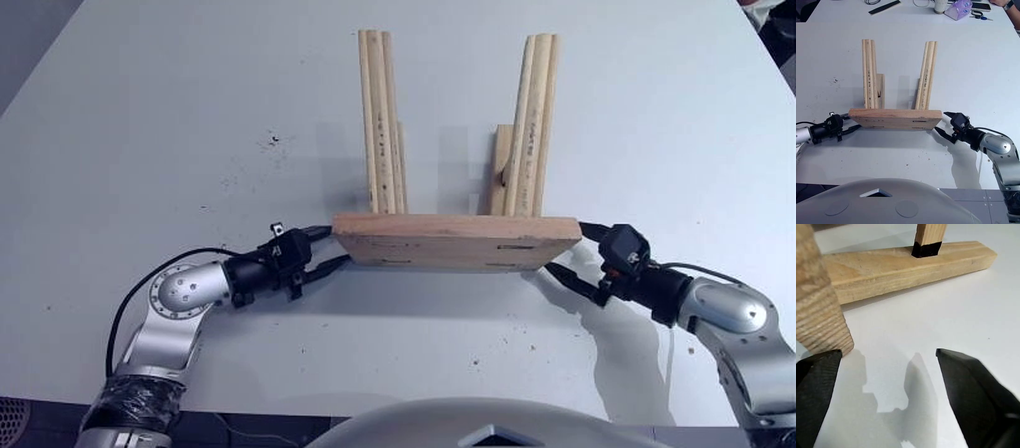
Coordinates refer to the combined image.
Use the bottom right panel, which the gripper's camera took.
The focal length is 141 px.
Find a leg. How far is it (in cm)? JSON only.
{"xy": [910, 263], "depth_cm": 13.4}
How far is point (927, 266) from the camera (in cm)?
13.8
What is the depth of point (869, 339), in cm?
12.4
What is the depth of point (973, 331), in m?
0.140
